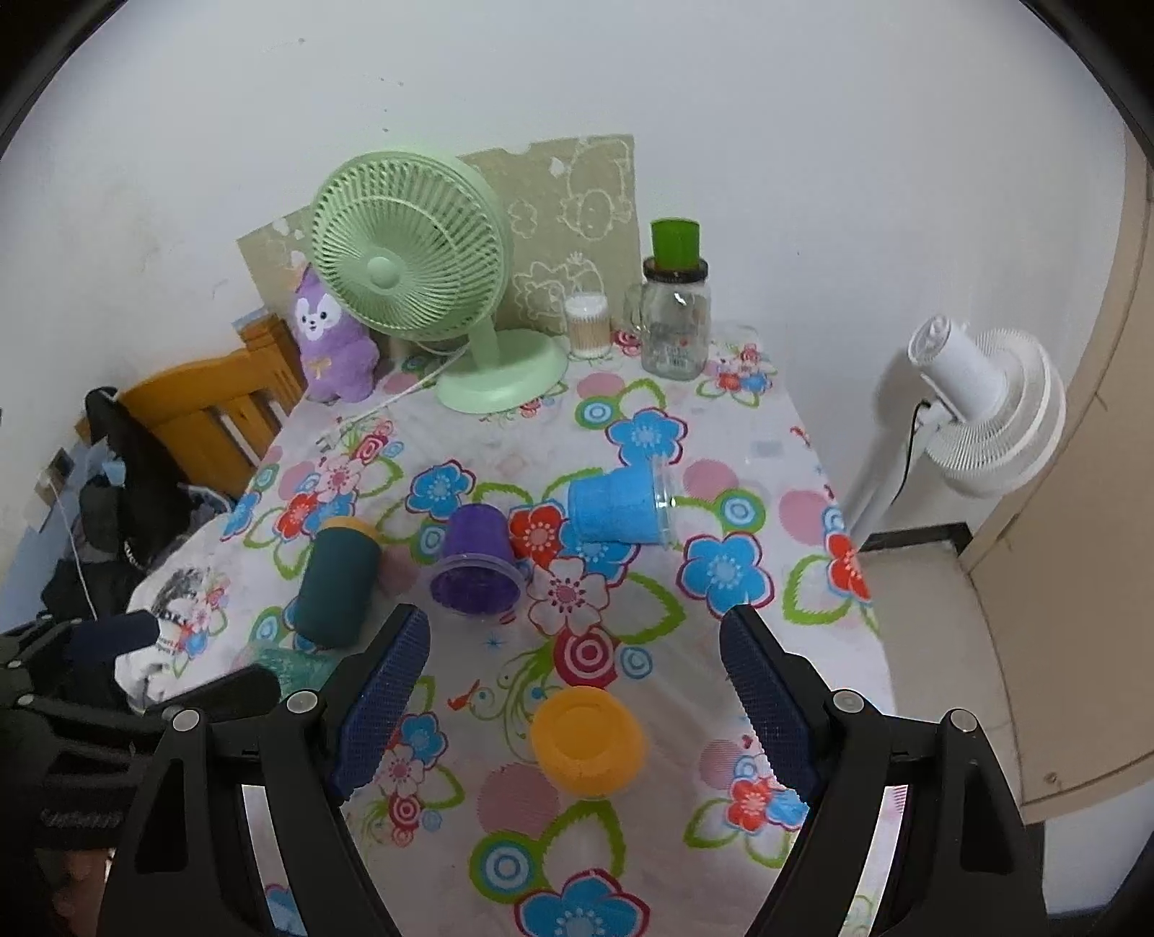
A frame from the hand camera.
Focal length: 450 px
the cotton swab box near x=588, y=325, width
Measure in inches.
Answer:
2.2 inches wide.
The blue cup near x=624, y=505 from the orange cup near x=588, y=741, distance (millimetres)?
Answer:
That's roughly 177 millimetres.
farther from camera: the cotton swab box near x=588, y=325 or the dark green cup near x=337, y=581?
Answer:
The cotton swab box is deeper.
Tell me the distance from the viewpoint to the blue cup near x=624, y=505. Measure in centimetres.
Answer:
Looks like 33.3 centimetres.
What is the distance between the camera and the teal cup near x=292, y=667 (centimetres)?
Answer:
The teal cup near x=292, y=667 sits about 26.6 centimetres away.
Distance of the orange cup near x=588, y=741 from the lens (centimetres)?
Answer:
I'd say 20.6 centimetres.
